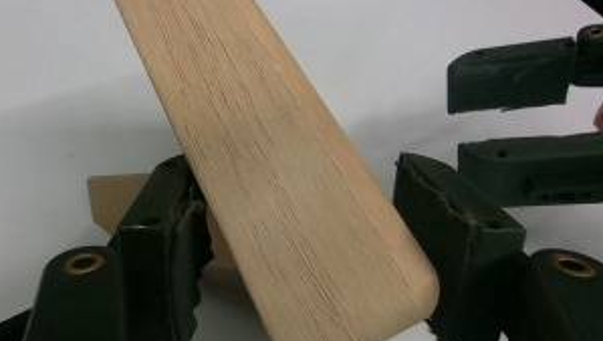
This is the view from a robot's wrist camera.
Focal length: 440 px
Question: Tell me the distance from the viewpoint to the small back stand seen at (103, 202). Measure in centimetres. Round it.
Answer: ~16cm

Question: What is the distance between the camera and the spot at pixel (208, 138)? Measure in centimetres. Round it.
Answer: ~7cm

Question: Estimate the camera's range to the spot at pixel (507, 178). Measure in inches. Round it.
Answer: ~5in

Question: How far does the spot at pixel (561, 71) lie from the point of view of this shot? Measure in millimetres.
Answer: ~161mm

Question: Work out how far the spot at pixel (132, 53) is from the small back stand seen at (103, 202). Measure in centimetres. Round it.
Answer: ~11cm

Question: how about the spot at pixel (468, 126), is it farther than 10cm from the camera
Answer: Yes

